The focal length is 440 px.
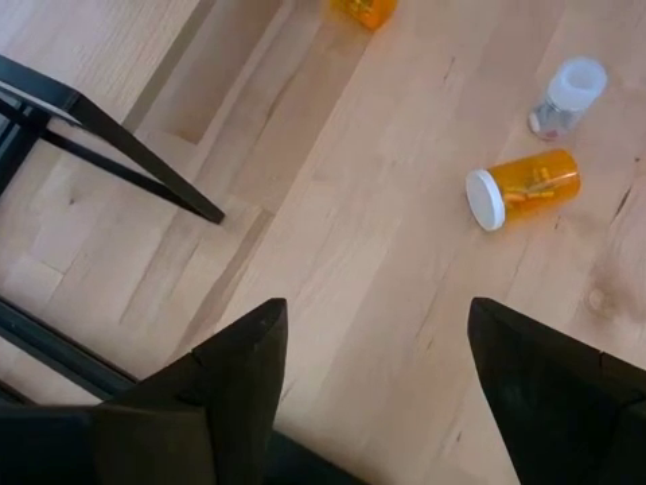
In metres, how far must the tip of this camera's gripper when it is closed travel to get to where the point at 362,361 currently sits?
0.223

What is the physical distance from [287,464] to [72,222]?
267mm

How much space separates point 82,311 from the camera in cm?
35.8

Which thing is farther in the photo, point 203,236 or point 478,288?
point 203,236

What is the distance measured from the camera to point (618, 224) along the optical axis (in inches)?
12.52

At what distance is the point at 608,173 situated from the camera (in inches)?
12.91

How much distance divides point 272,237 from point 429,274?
0.416ft

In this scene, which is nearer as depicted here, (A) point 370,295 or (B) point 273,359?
(B) point 273,359

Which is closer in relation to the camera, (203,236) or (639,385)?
(639,385)

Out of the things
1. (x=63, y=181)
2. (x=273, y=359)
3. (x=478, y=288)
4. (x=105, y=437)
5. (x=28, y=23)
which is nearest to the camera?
(x=105, y=437)

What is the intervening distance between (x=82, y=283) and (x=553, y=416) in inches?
14.90

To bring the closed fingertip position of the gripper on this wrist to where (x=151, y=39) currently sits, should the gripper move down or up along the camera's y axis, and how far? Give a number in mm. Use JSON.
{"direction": "up", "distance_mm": 128}

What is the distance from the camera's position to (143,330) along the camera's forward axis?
1.142 ft

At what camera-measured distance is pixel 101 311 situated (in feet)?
1.168

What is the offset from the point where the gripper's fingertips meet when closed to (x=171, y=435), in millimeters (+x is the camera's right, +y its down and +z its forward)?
(-29, 1, -62)

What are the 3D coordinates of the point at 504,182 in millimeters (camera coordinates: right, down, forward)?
(124, -41, 295)

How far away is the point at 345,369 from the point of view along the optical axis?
321 millimetres

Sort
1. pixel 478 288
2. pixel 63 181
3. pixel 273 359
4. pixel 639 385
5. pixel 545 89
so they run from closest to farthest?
1. pixel 639 385
2. pixel 273 359
3. pixel 478 288
4. pixel 545 89
5. pixel 63 181

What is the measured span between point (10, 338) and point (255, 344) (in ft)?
1.150

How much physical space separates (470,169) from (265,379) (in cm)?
30.0

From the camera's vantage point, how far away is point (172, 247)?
1.183 ft

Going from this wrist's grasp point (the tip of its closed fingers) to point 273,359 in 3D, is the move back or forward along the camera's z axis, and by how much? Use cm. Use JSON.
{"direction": "back", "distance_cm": 1.8}

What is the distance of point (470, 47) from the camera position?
0.368 m

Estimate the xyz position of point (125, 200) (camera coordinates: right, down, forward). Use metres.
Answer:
(-0.168, -0.036, 0.375)

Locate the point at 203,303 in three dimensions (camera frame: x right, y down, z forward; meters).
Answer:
(-0.094, 0.049, 0.347)

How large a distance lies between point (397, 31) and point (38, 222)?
0.354 meters

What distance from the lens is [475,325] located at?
0.094m
